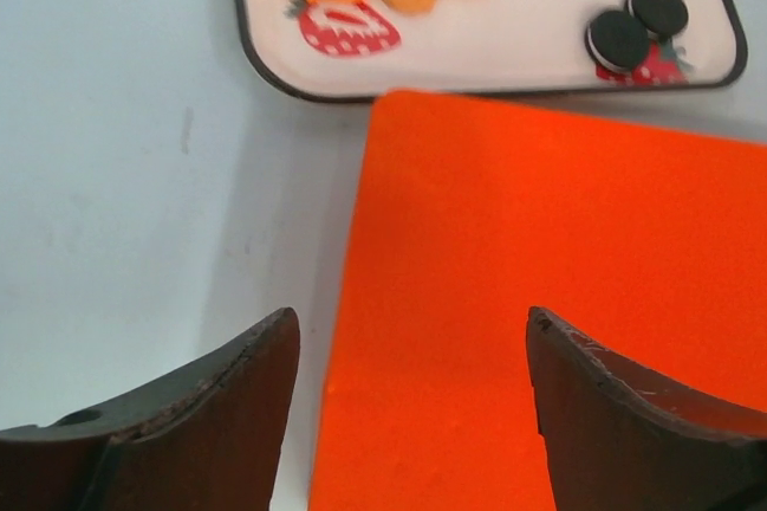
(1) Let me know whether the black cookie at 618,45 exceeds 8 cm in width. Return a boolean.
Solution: False
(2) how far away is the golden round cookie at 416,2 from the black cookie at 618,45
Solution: 14.0 cm.
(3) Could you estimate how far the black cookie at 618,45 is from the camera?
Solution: 34.1 cm.
